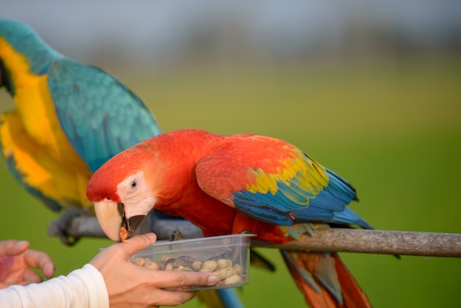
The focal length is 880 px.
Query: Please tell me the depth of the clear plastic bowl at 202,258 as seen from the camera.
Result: 117.6 cm
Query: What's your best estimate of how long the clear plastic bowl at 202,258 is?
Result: 15.5 cm
